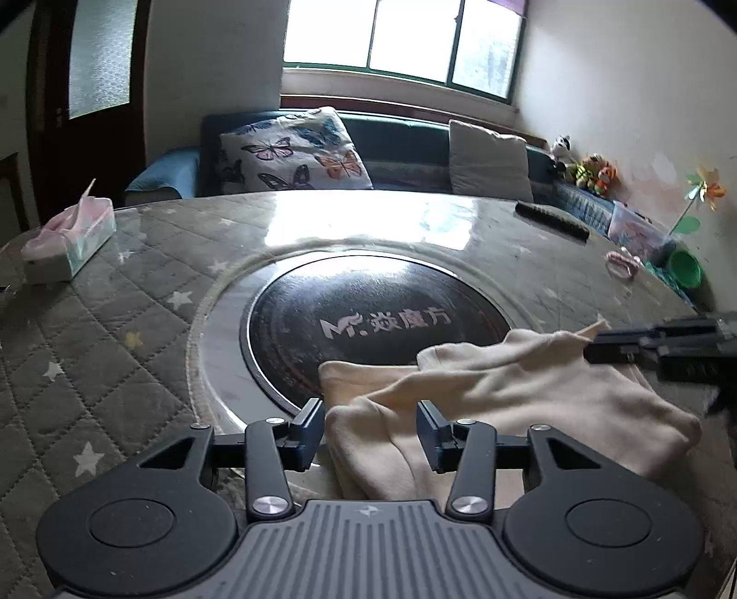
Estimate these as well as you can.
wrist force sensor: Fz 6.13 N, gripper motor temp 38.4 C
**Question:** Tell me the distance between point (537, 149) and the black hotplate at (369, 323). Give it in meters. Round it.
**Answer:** 2.55m.

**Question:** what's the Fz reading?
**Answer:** 6.13 N

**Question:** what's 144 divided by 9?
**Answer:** 16

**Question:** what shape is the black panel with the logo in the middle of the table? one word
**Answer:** Round

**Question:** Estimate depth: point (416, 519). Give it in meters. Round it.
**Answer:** 0.06m.

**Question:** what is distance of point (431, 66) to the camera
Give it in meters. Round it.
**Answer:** 2.17m.

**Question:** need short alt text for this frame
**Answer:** Robot gripper above a crumpled cloth in a living room.

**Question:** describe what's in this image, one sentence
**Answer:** A black gripper is over a beige cloth on a table with a grey quilted cover, with a sofa and a bright window behind it.

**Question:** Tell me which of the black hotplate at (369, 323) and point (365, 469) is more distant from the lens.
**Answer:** The black hotplate at (369, 323).

